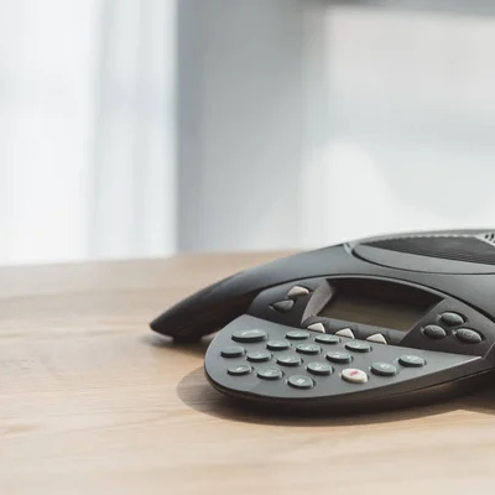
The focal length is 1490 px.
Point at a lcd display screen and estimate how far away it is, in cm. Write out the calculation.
Location: (375, 311)
Endpoints: (324, 307), (423, 314)
Size in the image = sqrt((423 - 324)^2 + (314 - 307)^2) = 99 px
Real size ≈ 6.5 cm
Depth = focal length * real size / size in the image = 1490 * 6.5 / 99 = 97.8 cm
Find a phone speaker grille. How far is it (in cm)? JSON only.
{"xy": [479, 248], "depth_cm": 104.6}
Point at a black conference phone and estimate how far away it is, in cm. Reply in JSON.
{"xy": [422, 323], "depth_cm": 93.8}
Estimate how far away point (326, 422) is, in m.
0.875
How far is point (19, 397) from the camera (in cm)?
92.9
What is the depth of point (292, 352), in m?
0.924
